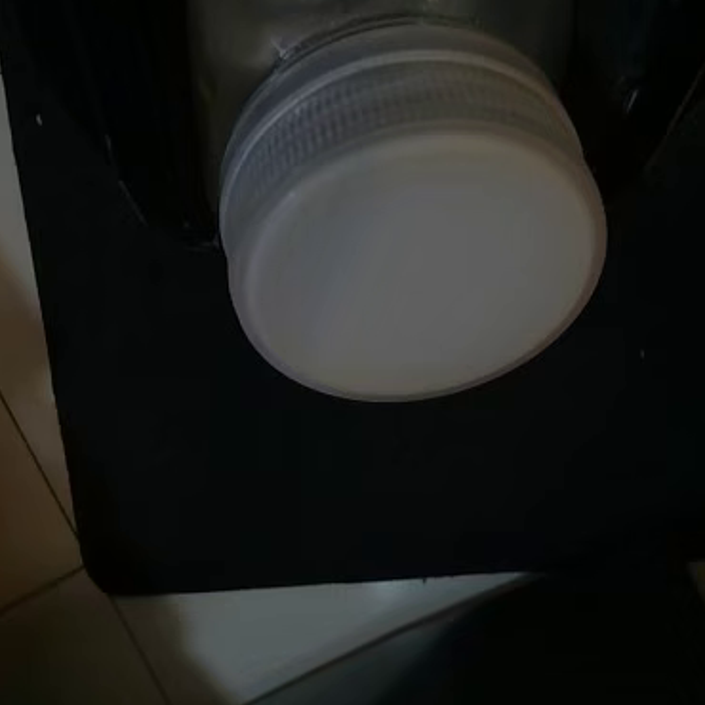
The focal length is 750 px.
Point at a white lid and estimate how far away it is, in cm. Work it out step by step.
Location: (412, 223)
Opposite edges: (229, 271), (580, 154)
Size in the image = sqrt((580 - 229)^2 + (271 - 154)^2) = 370 px
Real size: about 3.2 cm
Distance = focal length * real size / size in the image = 750 * 3.2 / 370 = 6.5 cm
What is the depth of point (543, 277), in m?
0.067
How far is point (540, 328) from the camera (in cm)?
7.2
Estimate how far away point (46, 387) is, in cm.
74.2
